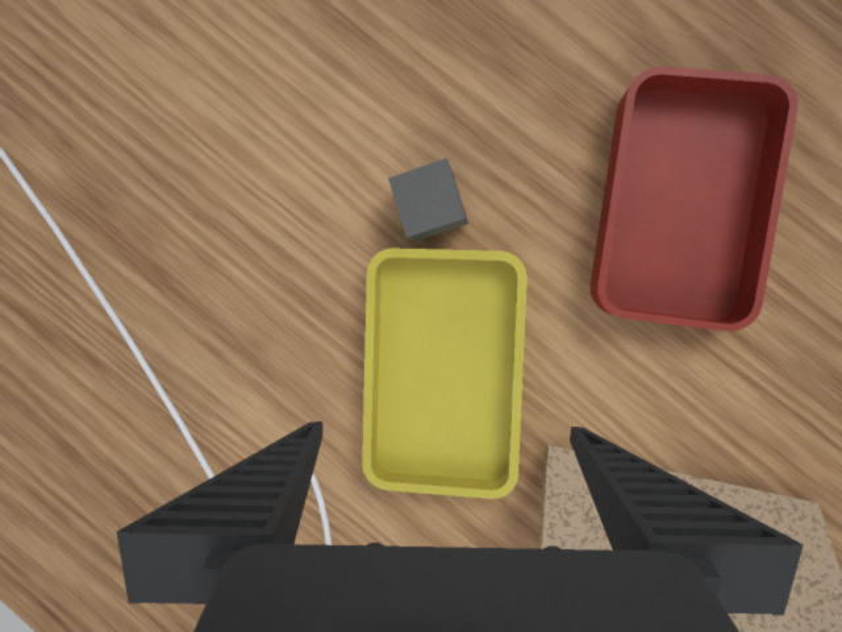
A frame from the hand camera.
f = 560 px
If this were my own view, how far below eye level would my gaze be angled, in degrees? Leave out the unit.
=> 81
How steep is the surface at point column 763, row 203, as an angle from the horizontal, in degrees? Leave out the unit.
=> 90
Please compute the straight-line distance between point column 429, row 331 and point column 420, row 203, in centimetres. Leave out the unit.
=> 8
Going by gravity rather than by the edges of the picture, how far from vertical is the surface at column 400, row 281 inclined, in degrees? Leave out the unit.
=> 90
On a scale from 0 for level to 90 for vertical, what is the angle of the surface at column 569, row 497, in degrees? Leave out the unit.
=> 52
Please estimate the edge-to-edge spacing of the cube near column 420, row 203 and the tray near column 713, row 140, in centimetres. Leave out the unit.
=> 8
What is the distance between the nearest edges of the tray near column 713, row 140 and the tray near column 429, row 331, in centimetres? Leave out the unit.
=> 4
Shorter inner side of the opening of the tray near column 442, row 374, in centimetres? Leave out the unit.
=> 8
